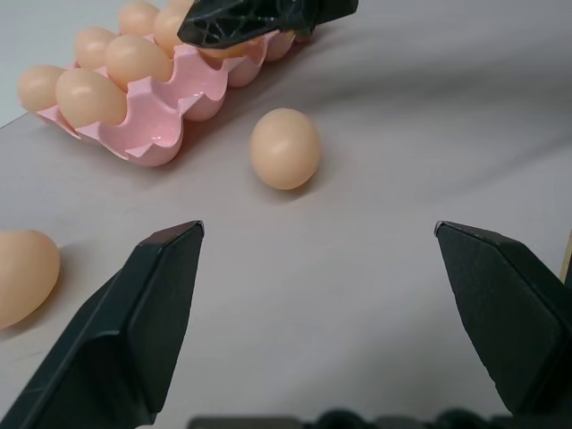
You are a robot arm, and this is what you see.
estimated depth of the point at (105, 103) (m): 0.217
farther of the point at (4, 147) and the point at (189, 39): point at (4, 147)
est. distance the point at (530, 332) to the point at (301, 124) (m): 0.144
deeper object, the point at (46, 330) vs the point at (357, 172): point at (357, 172)
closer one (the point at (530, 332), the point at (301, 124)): point at (530, 332)
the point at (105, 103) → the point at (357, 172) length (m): 0.161
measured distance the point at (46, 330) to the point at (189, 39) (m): 0.167
